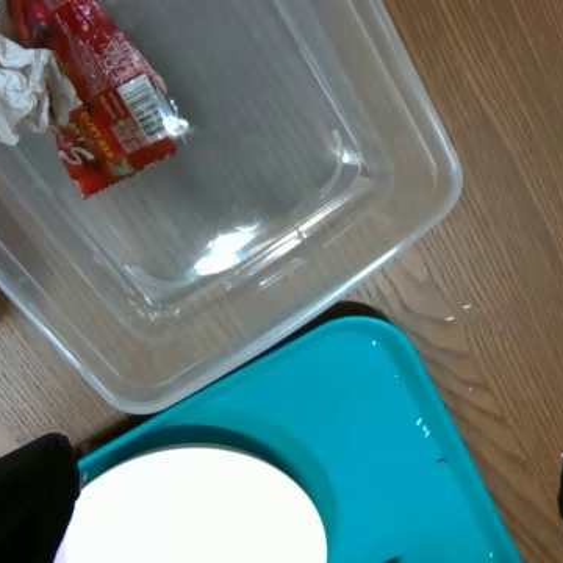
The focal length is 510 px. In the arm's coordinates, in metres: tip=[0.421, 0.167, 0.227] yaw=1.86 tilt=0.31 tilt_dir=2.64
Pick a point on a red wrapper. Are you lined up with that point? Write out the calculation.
Red wrapper: at (122, 132)
Where the gripper would land: (238, 249)
Offset right in the picture ≈ -0.060 m
Offset up in the picture ≈ 0.067 m
Picture right, in the arm's axes = (cos(yaw), sin(yaw)) = (cos(1.86), sin(1.86)) = (-0.285, 0.958)
Picture up, in the arm's axes = (-sin(yaw), cos(yaw)) = (-0.958, -0.285)
Move = offset right · picture right + offset up · picture up = -0.060 · (-0.285, 0.958) + 0.067 · (-0.958, -0.285) = (-0.047, -0.077) m
Goal = tip + move = (0.421, 0.167) + (-0.047, -0.077) = (0.374, 0.090) m
Length of the move = √((-0.047)² + (-0.077)²) = 0.090 m
Lined up (within 0.02 m)? 0.090 ≥ 0.02, so no
